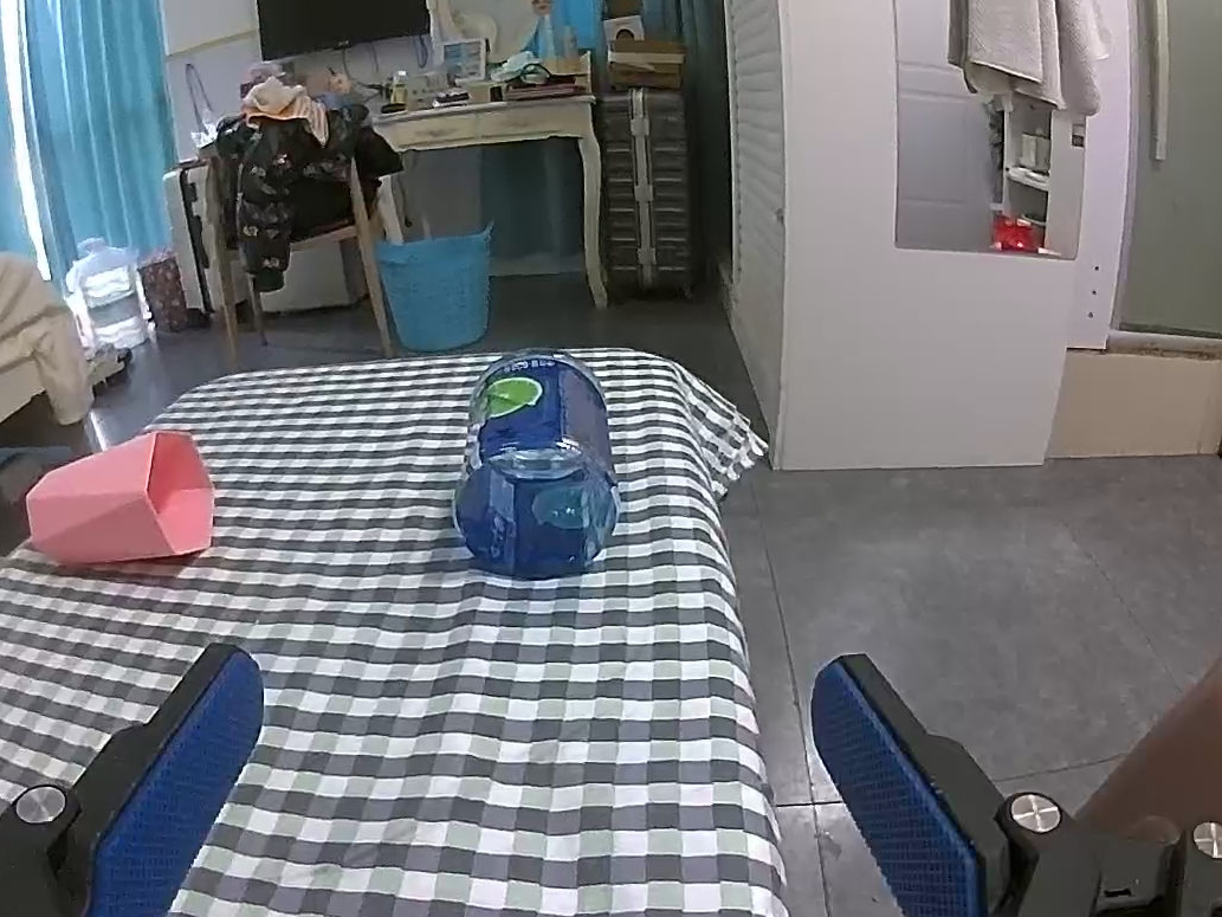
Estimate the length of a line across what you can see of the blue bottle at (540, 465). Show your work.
Actual size ≈ 5.8 cm
Edge pixels: (465, 465), (612, 465)
Apparent size = 612 - 465 = 147 px
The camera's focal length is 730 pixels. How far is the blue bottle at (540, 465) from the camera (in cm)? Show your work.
Depth = focal length * actual size / apparent size = 730 * 5.8 / 147 = 28.8 cm
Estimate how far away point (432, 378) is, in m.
0.520
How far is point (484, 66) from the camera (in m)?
2.324
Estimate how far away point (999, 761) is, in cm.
70.6
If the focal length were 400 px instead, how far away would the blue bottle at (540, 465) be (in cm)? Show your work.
Depth = focal length * actual size / apparent size = 400 * 5.8 / 147 = 15.8 cm
